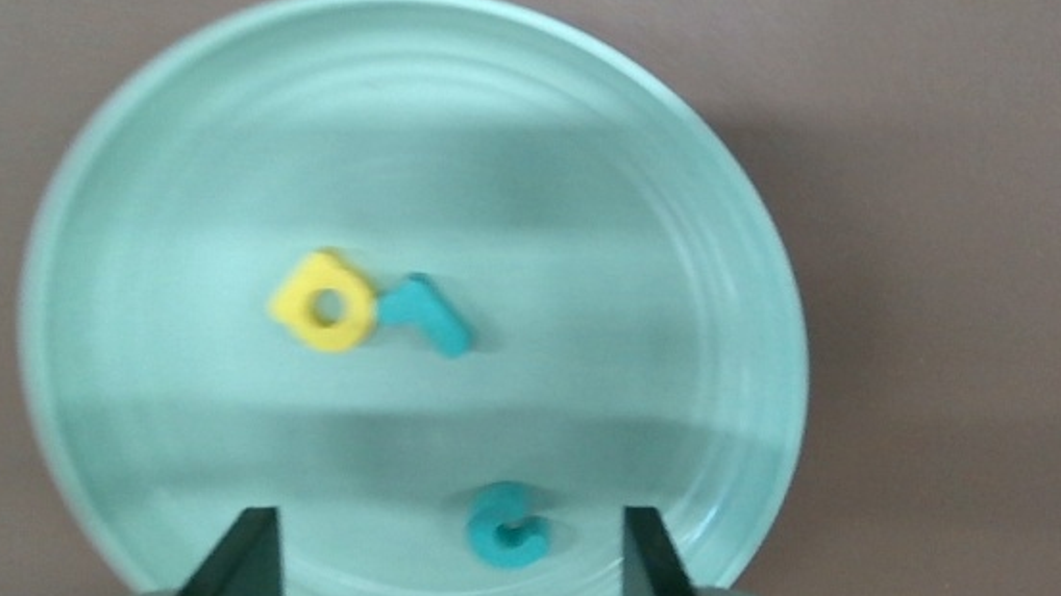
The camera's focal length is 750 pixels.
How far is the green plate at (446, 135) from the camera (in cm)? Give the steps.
Physical size ≈ 19.5 cm
Edges: (22, 347), (804, 347)
Apparent size = 804 - 22 = 782 px
Distance from the camera = focal length × physical size / apparent size = 750 × 19.5 / 782 = 18.7 cm
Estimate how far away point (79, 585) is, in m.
0.243
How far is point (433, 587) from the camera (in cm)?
22.3
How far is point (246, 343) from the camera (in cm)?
20.9
